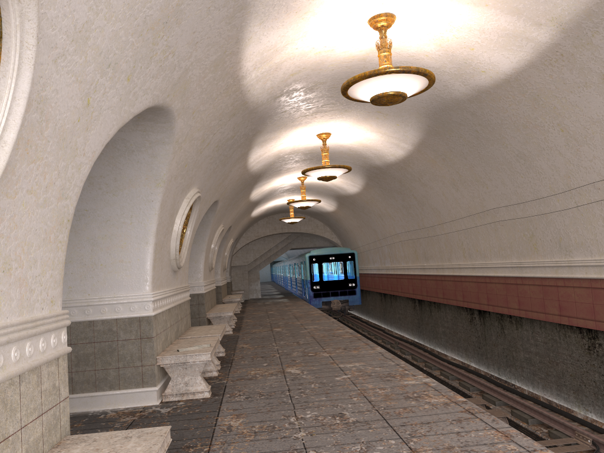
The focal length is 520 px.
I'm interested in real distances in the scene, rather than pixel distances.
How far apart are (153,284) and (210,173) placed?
261cm

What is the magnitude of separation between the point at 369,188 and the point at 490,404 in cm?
734

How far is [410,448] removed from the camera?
3.86m

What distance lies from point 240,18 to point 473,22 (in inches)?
106

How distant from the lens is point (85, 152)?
10.6 ft

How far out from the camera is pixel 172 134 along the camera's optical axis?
5131 millimetres

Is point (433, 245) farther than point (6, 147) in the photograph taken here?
Yes

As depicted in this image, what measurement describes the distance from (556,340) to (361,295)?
14.8m

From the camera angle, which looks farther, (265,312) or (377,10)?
(265,312)

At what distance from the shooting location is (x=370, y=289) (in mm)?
20303

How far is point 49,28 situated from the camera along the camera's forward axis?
2.33 m

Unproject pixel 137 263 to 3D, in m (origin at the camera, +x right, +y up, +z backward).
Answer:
(-1.85, -0.41, -5.88)

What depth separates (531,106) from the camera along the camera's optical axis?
6577 mm

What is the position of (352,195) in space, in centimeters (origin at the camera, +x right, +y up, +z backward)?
(158, 97, -1643)

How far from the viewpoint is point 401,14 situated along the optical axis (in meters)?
5.60

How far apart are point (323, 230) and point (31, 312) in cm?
2226

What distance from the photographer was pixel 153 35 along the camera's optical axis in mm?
3419

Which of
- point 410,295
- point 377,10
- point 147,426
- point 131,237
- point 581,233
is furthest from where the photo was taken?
point 410,295

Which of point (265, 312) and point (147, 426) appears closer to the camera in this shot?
point (147, 426)

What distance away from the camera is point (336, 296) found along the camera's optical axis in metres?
21.3

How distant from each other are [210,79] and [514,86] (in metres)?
3.80

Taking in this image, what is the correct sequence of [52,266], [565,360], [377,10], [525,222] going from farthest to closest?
[525,222], [565,360], [377,10], [52,266]

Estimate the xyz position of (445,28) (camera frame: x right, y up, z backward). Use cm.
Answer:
(161, 221, -585)
